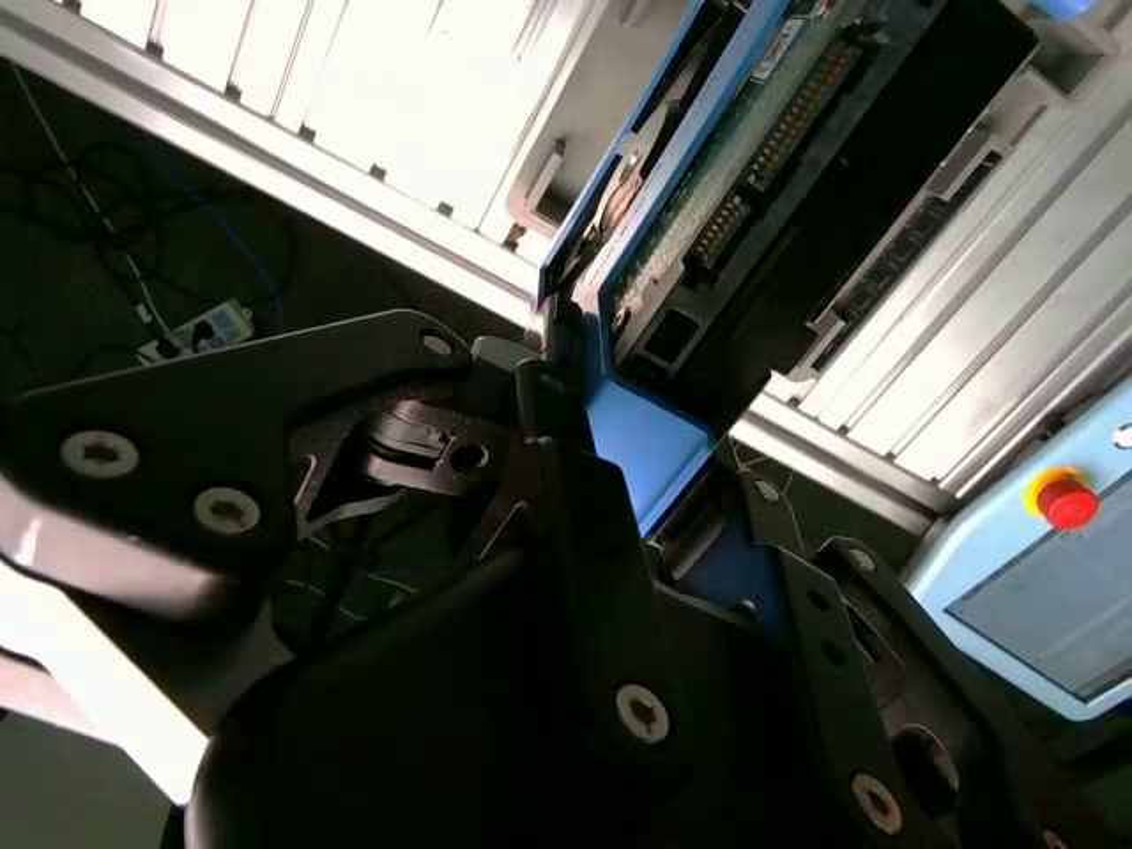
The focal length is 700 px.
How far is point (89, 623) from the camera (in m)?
0.063
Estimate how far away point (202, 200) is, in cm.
119.5
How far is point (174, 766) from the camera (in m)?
0.064
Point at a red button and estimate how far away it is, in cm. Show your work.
Location: (1067, 503)
Opposite edges: (1048, 521), (1085, 485)
Apparent size = √((1085 − 1048)² + (521 − 485)²) = 52 px
Actual size ≈ 2.8 cm
Distance = focal length × actual size / apparent size = 700 × 2.8 / 52 = 37.7 cm
